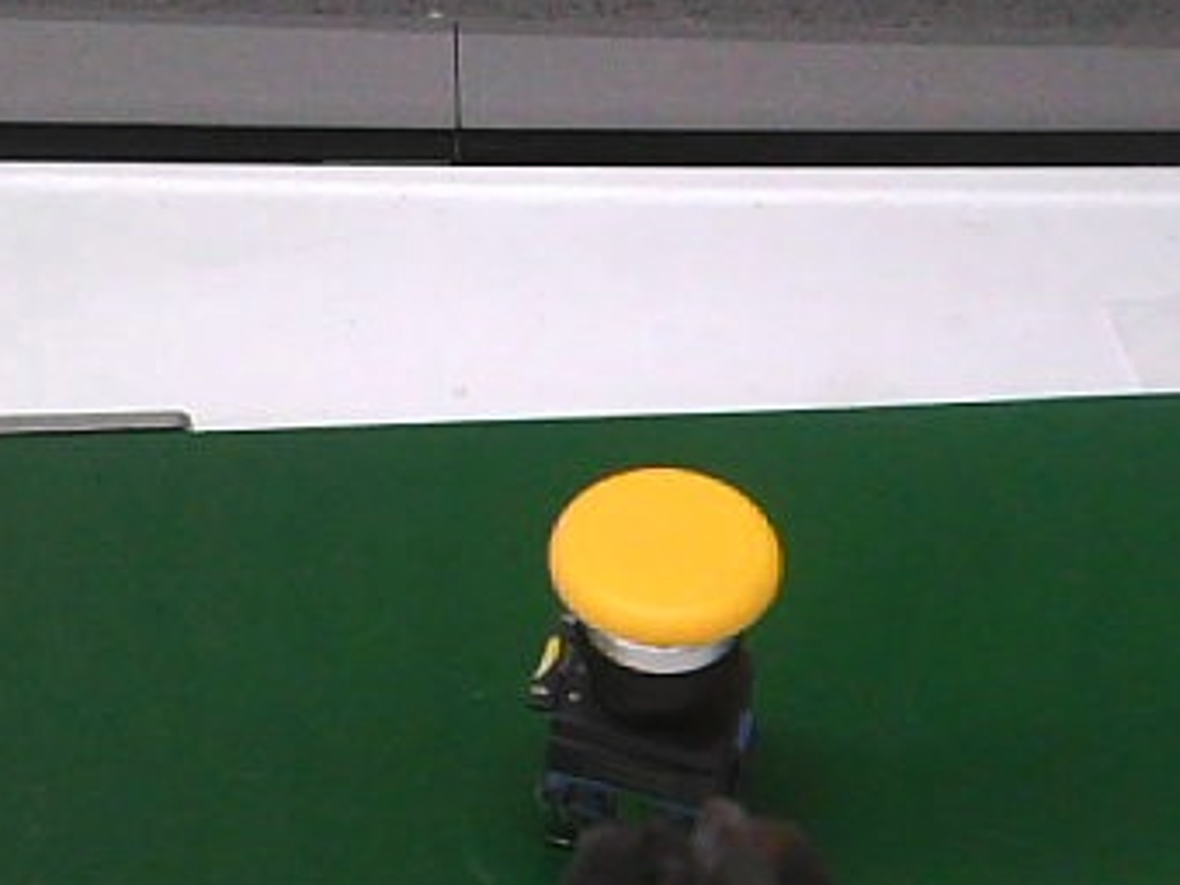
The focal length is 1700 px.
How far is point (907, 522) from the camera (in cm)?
38.9
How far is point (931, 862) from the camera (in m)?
0.327
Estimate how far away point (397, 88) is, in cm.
57.1
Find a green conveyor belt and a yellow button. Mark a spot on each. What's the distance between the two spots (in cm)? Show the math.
Green conveyor belt: at (147, 727), depth ≈ 33.6 cm
Yellow button: at (664, 557), depth ≈ 28.1 cm
Gap in the image plane ≈ 10.8 cm
Depth gap = 33.6 − 28.1 = 5.5 cm
Total distance = √(gap in the image plane² + depth gap²) = √(10.8² + 5.5²) = 12.1 cm
